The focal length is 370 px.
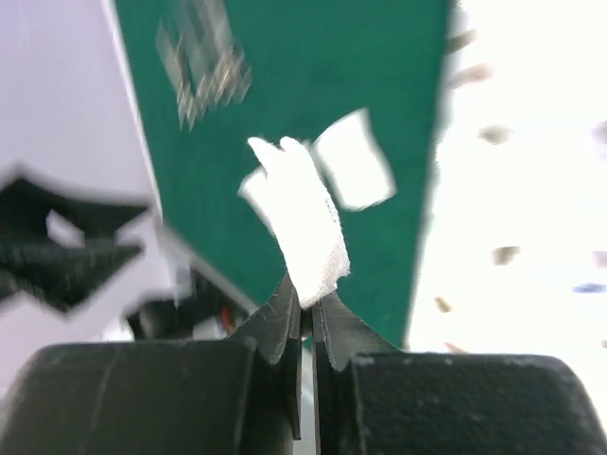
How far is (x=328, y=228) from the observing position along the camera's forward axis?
0.113m

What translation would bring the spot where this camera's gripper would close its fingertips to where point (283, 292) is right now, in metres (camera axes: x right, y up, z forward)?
(-0.007, 0.000, -0.034)

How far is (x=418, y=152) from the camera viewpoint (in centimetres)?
24.5

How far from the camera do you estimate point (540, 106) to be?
0.186 m

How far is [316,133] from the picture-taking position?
0.316m

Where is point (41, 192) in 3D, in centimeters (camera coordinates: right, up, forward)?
(-24.8, 3.7, 33.8)

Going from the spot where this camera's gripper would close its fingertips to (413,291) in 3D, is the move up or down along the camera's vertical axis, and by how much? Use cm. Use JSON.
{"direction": "down", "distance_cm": 2.8}

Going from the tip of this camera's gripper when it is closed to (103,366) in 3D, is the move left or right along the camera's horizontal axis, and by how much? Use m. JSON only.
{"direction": "left", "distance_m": 0.017}

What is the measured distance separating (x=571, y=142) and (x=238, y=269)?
453 mm

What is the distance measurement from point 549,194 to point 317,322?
170 millimetres

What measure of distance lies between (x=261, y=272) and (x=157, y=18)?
0.351 meters

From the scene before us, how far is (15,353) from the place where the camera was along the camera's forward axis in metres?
0.737

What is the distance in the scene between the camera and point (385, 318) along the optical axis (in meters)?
0.332

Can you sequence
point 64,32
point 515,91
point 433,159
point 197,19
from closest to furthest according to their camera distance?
point 515,91 → point 433,159 → point 197,19 → point 64,32

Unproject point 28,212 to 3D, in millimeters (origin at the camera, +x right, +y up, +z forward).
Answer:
(-256, 19, 334)

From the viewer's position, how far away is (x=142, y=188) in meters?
0.794

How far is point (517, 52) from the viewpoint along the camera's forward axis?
18.6cm

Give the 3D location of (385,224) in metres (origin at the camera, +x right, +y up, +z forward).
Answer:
(0.058, 0.007, 0.291)

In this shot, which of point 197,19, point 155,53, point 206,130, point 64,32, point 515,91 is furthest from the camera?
point 64,32

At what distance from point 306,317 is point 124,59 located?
689mm

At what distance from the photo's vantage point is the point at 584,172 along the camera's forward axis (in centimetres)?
18.2

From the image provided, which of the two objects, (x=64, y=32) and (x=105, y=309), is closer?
(x=64, y=32)

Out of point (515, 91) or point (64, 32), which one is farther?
point (64, 32)

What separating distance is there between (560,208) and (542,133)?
0.041 meters

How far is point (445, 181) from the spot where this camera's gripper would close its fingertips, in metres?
0.139

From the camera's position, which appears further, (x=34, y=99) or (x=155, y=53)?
(x=34, y=99)

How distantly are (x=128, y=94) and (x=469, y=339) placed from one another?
0.705m
